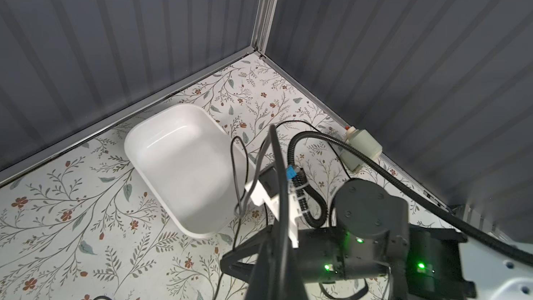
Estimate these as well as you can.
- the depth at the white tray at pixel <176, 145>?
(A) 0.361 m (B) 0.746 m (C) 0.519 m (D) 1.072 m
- C
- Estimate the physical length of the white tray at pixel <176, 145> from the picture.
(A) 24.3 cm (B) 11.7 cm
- A
